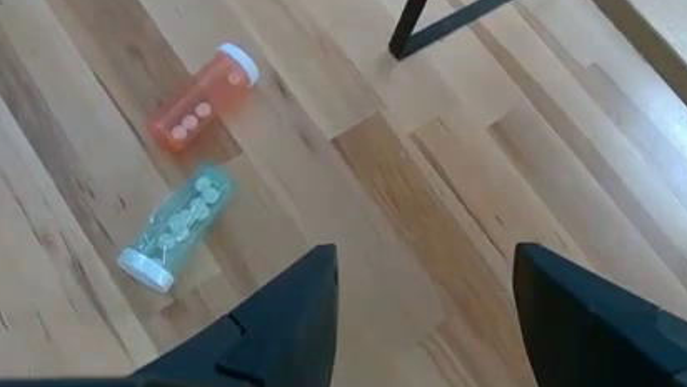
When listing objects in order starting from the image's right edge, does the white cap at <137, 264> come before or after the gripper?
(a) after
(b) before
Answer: a
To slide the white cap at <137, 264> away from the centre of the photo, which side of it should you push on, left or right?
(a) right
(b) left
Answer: a
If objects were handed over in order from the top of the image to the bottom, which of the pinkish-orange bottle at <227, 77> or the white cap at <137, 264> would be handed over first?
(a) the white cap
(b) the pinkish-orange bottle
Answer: b
